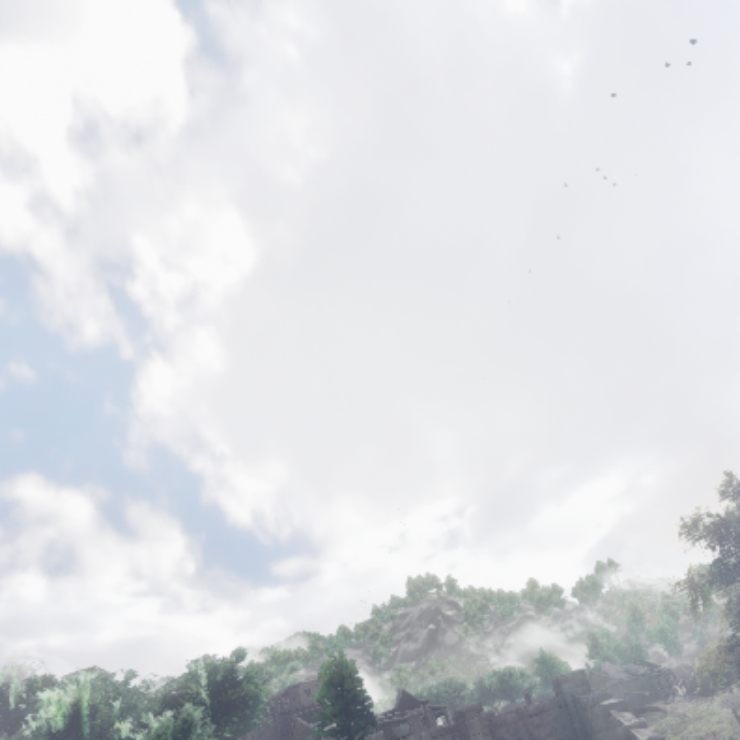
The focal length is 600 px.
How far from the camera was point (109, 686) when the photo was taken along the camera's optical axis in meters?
51.6

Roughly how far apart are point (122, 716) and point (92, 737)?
291 cm

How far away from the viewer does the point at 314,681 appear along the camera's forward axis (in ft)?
242

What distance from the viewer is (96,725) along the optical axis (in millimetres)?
49917

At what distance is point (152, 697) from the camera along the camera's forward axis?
176ft

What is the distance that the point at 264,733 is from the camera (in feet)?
233

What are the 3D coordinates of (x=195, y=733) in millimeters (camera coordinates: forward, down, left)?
(40174, 26040, 12081)

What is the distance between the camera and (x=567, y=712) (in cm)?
2387

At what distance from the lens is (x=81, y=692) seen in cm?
5094

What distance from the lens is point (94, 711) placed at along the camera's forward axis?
5070cm

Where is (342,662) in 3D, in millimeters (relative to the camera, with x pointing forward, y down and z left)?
(41137, 21720, 1774)

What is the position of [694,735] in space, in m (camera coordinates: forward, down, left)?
(24.54, 17.45, -15.37)

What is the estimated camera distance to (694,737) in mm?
24527
